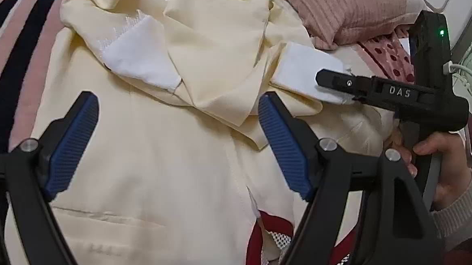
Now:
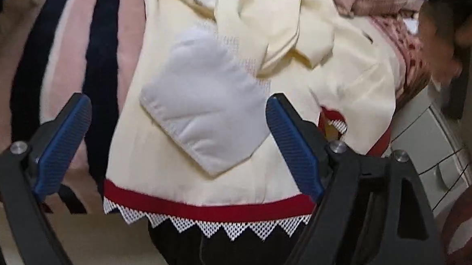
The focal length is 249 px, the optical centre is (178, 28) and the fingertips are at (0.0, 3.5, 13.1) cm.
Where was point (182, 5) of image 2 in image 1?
[97, 65]
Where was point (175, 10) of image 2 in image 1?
[84, 74]
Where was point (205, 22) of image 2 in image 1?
[118, 90]
